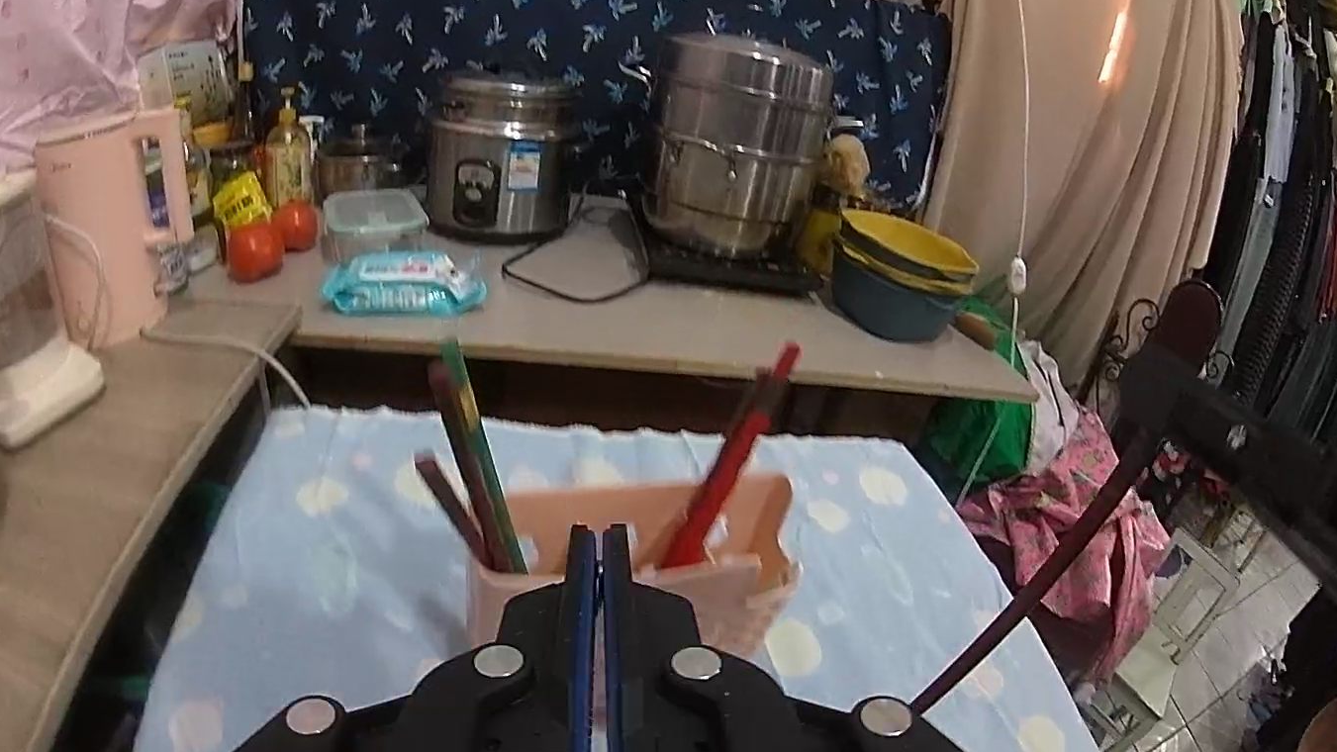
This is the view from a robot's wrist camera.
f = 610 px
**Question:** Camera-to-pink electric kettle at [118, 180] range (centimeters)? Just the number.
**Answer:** 45.5

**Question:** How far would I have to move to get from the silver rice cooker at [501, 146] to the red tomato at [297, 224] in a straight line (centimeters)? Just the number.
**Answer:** 32.9

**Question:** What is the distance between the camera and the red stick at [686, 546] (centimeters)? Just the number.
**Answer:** 32.3

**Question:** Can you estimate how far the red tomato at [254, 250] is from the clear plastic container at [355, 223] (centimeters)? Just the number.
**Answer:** 14.9

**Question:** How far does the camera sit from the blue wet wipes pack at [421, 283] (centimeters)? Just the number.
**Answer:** 70.3

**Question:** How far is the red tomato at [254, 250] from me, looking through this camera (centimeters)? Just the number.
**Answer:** 72.1

